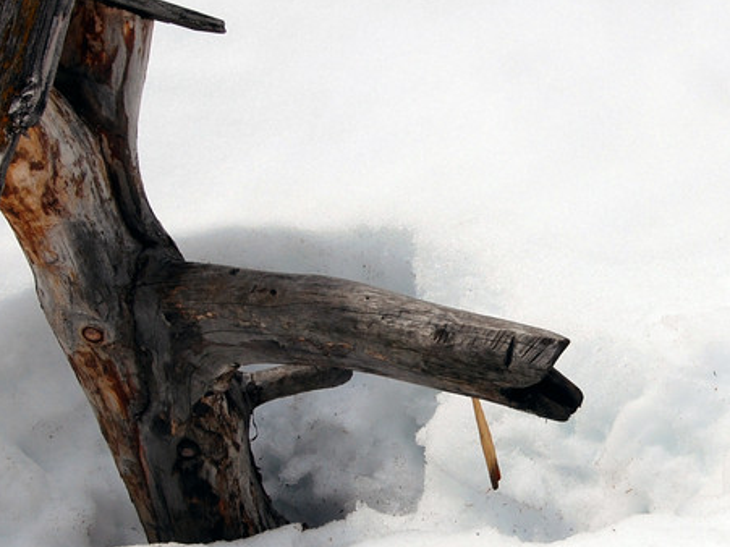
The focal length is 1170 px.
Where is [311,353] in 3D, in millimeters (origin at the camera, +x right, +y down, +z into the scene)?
(-110, 171, 2490)

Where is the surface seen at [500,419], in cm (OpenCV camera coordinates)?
(34, 37, 293)

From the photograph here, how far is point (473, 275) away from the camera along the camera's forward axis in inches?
123

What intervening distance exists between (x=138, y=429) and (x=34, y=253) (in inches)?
18.1

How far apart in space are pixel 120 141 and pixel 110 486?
1.05m

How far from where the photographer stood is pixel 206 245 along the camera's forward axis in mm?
3347

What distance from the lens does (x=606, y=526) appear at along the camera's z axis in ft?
8.31

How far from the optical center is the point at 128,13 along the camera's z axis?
249cm

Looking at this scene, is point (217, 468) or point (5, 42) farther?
point (217, 468)

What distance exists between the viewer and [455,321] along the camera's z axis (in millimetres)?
2272

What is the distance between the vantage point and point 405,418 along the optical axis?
3183mm

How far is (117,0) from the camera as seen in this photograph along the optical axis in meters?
2.37

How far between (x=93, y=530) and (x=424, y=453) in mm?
858

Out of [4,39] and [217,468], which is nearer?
[4,39]

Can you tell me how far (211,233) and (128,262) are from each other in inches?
30.5

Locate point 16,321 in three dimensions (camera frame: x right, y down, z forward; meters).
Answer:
(-0.91, 0.13, 3.25)

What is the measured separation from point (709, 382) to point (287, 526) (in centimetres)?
106

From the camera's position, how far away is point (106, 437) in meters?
2.76

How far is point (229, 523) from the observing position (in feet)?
9.26

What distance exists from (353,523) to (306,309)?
0.58 meters
